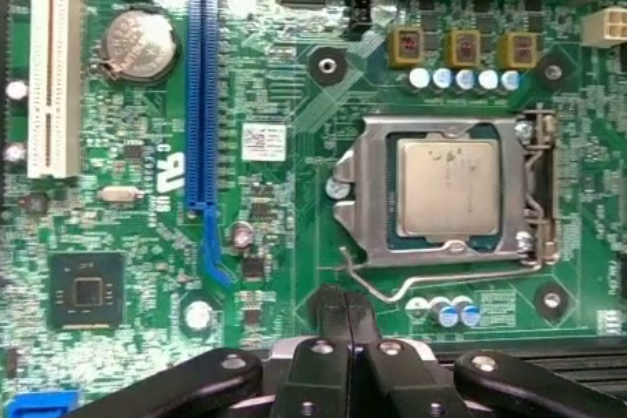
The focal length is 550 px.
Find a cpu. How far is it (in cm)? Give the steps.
Position in the image: (446, 189)
Opposite edges: (398, 188), (499, 188)
Apparent size = 499 - 398 = 101 px
Physical size ≈ 3.3 cm
Distance = focal length * physical size / apparent size = 550 * 3.3 / 101 = 18.0 cm
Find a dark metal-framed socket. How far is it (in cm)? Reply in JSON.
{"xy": [356, 198], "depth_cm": 17.0}
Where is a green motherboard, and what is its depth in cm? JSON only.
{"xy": [296, 74], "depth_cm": 17.1}
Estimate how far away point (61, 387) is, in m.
0.162
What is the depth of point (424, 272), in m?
0.175
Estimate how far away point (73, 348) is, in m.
0.162
